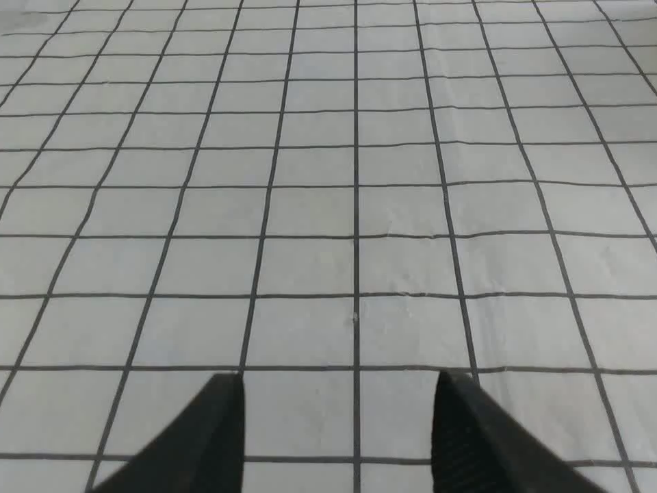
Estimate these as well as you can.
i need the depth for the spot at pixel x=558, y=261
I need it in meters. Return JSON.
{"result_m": 0.307}
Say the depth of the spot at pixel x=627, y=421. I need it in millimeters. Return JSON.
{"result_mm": 243}
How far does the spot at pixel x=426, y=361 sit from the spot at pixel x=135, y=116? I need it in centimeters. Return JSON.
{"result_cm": 26.8}
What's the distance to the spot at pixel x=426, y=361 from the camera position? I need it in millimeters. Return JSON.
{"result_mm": 266}
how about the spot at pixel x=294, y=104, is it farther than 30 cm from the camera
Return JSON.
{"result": true}
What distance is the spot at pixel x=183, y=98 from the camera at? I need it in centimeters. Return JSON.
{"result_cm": 43.4}
